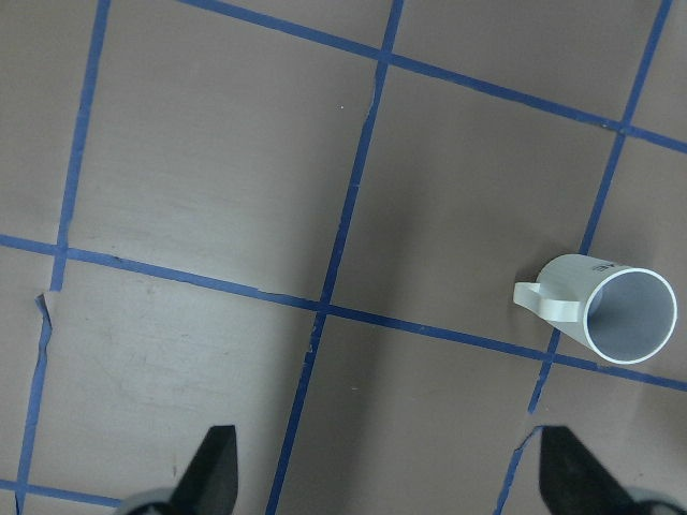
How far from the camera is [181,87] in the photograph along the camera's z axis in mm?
430

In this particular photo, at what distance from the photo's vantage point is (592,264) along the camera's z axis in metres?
0.452

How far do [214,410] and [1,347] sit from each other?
0.655ft

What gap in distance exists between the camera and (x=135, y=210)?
1.454 feet

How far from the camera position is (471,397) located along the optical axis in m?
0.512

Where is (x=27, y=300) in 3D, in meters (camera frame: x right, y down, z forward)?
(-0.289, 0.040, 0.445)

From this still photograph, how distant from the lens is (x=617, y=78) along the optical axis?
1.551 feet

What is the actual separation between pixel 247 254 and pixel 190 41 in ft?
0.627

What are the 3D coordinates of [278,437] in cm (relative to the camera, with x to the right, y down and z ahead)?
(-6.9, 18.0, 49.5)

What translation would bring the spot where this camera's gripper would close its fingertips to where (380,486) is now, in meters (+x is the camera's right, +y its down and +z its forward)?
(0.022, 0.181, 0.356)

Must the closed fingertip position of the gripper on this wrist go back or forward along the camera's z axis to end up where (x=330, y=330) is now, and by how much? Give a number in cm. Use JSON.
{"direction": "forward", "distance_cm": 32.2}

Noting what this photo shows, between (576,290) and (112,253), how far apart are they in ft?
1.356

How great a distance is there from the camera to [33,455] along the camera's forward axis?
470 millimetres

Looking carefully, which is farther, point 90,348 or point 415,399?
point 415,399

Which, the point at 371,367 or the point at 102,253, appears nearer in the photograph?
the point at 102,253

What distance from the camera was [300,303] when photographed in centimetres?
47.4

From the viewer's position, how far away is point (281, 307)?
47.3cm

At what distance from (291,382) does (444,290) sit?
17.6cm

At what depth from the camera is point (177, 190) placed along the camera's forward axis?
444 mm

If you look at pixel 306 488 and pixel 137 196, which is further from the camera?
pixel 306 488

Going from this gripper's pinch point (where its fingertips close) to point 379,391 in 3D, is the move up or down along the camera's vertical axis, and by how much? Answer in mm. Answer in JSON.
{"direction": "down", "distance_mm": 77}

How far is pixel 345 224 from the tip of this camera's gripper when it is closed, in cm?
31.9

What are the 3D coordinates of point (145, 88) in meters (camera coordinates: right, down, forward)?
(-0.175, -0.145, 0.427)

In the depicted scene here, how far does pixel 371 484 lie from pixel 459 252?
25.7 centimetres

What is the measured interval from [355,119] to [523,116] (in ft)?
0.523
